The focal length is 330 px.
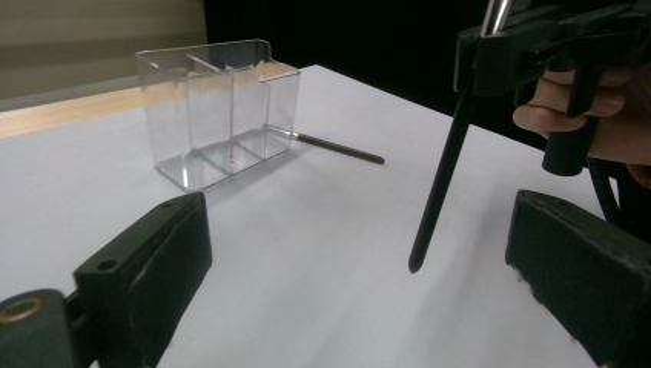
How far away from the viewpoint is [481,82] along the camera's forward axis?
0.421 ft

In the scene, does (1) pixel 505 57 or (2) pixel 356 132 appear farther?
(2) pixel 356 132

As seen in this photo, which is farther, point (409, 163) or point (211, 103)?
point (409, 163)

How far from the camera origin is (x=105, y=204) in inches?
9.85

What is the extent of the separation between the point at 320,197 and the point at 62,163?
22.2 centimetres

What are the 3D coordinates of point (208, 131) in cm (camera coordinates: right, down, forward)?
(-8.9, -4.0, 25.3)

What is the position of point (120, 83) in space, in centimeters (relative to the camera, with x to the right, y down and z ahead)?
(-84.3, -41.4, 136.4)

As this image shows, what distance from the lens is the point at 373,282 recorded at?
236 millimetres

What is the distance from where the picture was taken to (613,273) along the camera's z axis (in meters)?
0.06

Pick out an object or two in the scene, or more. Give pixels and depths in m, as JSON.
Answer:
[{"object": "handle", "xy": [438, 190], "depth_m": 0.152}]

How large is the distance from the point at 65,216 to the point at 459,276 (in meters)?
0.29

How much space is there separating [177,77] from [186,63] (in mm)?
60

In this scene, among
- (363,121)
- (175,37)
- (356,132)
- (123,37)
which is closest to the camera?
(356,132)

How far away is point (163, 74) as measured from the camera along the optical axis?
0.23 metres

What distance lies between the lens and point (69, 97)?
1.27 metres

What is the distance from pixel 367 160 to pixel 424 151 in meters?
0.09

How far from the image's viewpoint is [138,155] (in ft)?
1.00

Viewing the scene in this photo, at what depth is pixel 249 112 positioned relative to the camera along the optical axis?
0.28 metres
